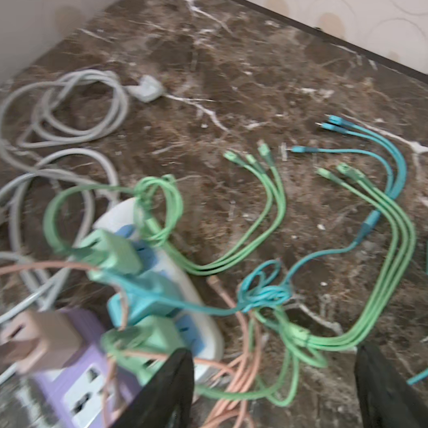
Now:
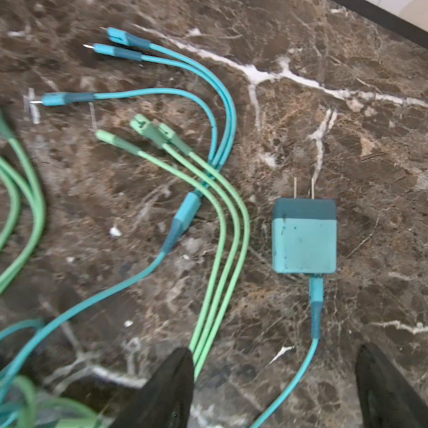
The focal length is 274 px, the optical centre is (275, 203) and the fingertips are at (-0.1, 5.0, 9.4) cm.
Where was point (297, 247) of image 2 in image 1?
out of view
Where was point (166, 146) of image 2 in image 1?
[360, 181]
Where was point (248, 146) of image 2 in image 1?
[411, 191]
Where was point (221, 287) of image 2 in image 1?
[392, 272]
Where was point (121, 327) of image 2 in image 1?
[319, 284]
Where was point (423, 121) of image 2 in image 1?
out of view
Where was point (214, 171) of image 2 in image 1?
[390, 200]
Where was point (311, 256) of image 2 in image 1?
out of view
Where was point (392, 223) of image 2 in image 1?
out of view
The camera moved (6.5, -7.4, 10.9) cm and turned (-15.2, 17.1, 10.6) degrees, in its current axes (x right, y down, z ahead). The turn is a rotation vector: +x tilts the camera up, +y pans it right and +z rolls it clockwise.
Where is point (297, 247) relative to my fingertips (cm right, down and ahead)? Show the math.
Same point in image 1: out of view, so can't triangulate
Depth ≈ 17.2 cm
Right of the camera ≈ 1.4 cm
Down from the camera ≈ 2.6 cm
Offset = (right, down, depth) - fingertips = (1.4, 2.6, 17.2) - (-0.1, 5.0, 9.4) = (1.5, -2.4, 7.8) cm
Between the fingers? no
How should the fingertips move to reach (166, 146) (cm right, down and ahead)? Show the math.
Same point in image 1: (360, 181)
Lens distortion: small
With the camera's turn undone = (360, 181) rotated by (15.2, -17.1, -10.6) degrees = (266, 99)
Disparity in x = 266 - 166 = 100 px
Pixels from centre = 266 - 275 = -9 px
Depth = (focal length * move right - pixels from centre * move ahead) / disparity = (274 * 6.5 - (-9) * 10.9) / 100 = (1781 - (-98.1)) / 100 = 1879.1 / 100 = 18.8 cm
Right of the camera ≈ -7.5 cm
Down from the camera ≈ -3.7 cm
Offset = (right, down, depth) - fingertips = (-7.5, -3.7, 18.8) - (-0.1, 5.0, 9.4) = (-7.4, -8.7, 9.4) cm
Between the fingers? no
